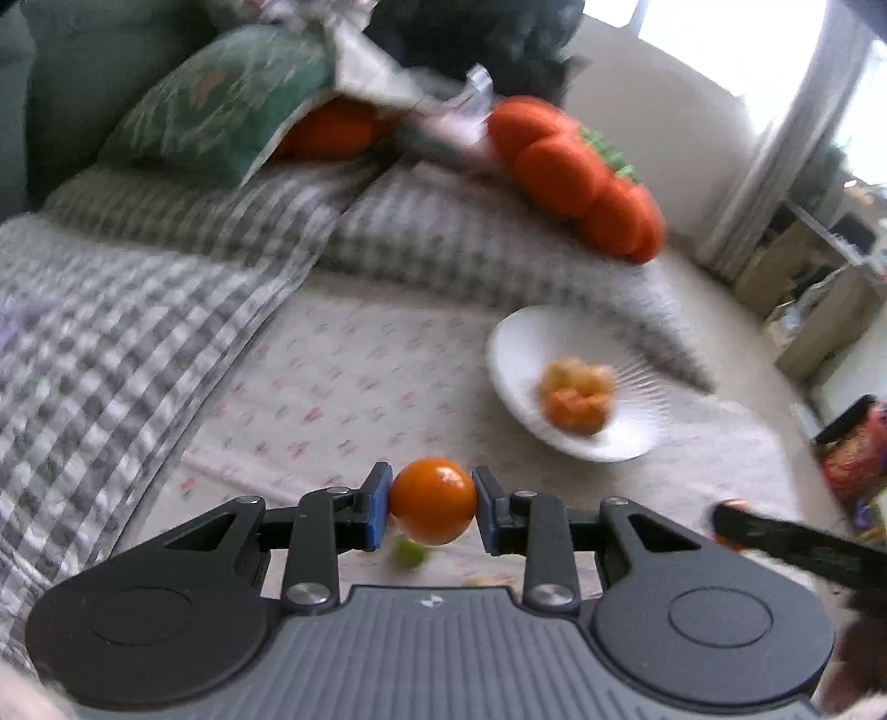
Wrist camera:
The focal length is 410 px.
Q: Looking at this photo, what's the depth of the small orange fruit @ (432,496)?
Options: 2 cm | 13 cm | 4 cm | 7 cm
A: 13 cm
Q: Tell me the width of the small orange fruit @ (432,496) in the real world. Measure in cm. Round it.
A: 3 cm
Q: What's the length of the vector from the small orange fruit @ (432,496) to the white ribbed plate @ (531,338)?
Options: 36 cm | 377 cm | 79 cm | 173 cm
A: 36 cm
